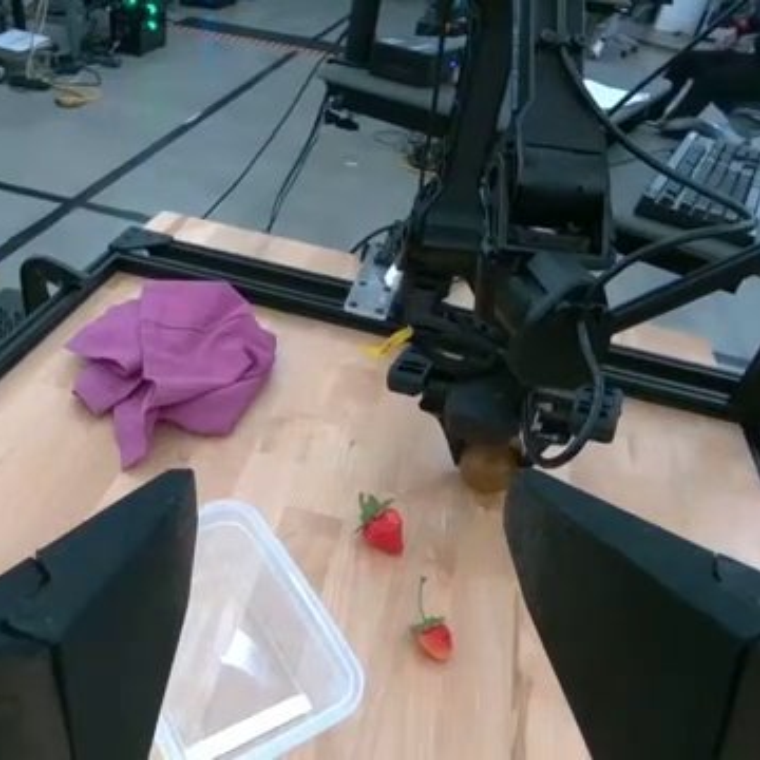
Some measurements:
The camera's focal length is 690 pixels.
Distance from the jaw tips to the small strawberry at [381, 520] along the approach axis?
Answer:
14.5 in from the fingertips.
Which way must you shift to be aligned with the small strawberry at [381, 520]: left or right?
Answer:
Right, no doubt.
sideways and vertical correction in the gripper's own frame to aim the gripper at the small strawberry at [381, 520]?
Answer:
Go 2.2 in to the right and 8.8 in down.
